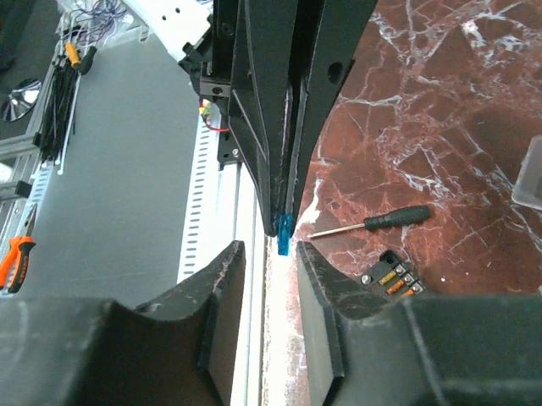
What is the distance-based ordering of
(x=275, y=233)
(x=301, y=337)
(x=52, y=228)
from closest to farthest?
(x=275, y=233) → (x=301, y=337) → (x=52, y=228)

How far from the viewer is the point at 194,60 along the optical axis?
0.383 m

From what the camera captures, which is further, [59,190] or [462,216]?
[59,190]

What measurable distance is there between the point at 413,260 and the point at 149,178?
425 mm

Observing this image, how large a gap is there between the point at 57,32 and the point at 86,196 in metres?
0.564

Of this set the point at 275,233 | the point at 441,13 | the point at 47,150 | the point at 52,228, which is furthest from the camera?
the point at 47,150

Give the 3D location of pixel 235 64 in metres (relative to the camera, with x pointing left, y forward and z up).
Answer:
(0.019, 0.160, 0.068)

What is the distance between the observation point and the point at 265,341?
15.62 inches

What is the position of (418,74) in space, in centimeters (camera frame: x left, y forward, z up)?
(-20.2, 45.8, 18.2)

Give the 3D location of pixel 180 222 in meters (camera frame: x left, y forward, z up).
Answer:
(0.140, 0.502, -0.026)

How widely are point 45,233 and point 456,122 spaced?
2.269ft

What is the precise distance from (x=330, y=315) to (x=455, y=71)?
1.586 ft

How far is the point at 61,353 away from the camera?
32mm

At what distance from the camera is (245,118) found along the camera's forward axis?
17.4 centimetres

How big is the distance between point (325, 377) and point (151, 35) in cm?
81.8

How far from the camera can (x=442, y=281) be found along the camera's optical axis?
0.355 m

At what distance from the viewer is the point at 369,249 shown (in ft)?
1.293

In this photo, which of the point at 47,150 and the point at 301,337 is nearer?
the point at 301,337

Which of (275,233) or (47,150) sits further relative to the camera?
(47,150)

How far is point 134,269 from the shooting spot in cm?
50.1

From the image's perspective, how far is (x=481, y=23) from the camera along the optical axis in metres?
0.454

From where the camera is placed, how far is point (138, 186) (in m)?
0.561

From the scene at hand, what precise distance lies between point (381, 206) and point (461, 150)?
117 millimetres
